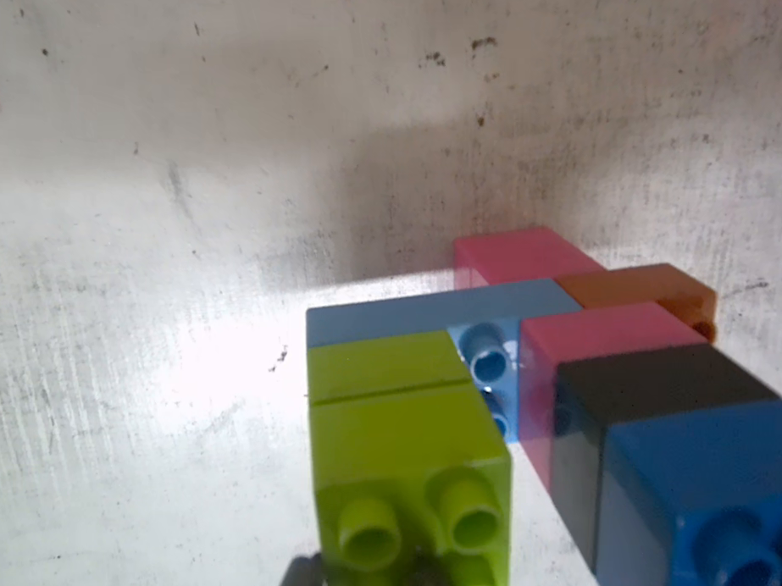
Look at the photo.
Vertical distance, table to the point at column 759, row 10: 0.0 cm.
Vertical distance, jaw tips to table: 9.5 cm.
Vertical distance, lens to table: 16.8 cm.
